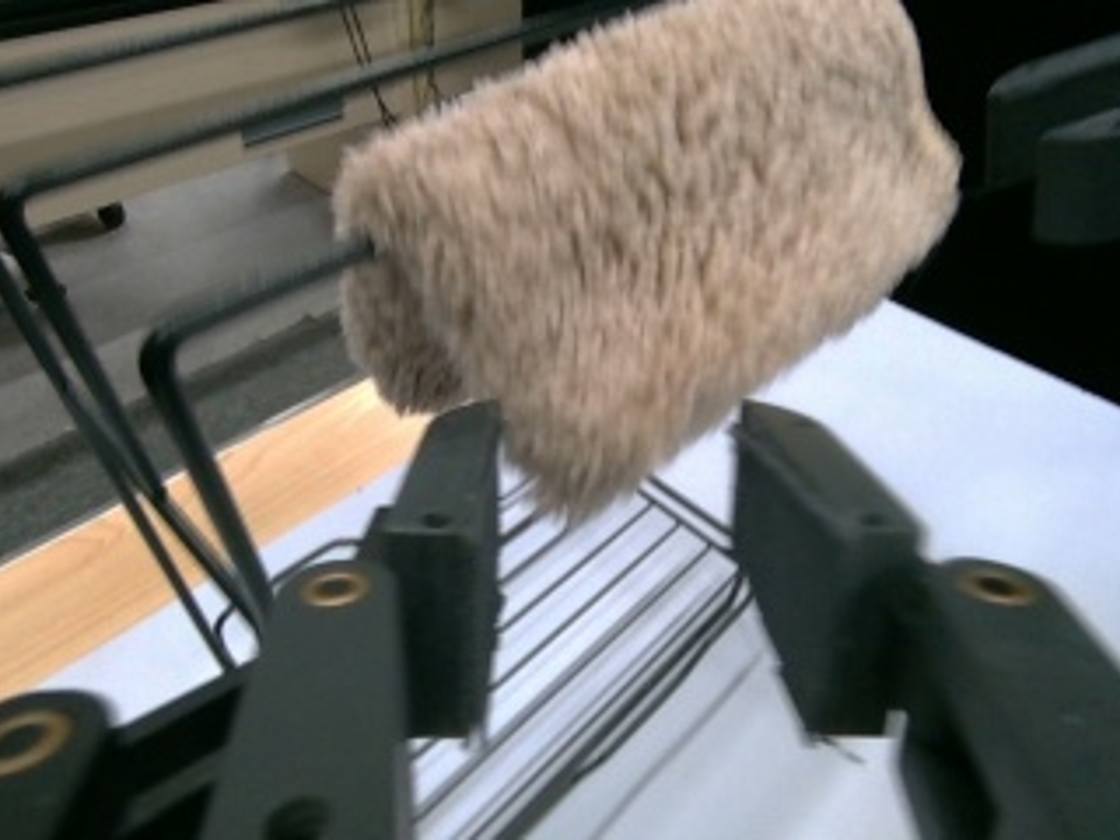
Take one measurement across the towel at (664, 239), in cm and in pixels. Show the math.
Actual size ≈ 11.8 cm
Edge pixels: (373, 379), (928, 113)
Size in pixels = √((928 − 373)² + (379 − 113)²) = 615 px
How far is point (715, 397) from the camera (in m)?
0.135
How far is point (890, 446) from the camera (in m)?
0.457
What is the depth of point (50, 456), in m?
1.259
